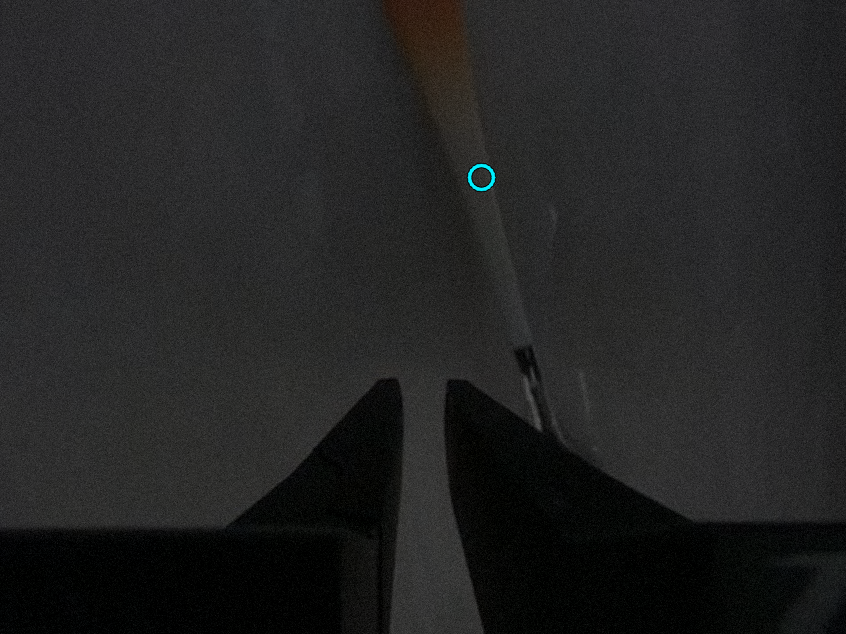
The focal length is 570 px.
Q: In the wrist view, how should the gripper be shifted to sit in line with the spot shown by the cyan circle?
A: Right: 1.2 cm; up: 4.0 cm.
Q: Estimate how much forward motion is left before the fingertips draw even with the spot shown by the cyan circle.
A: ~3.3 cm.
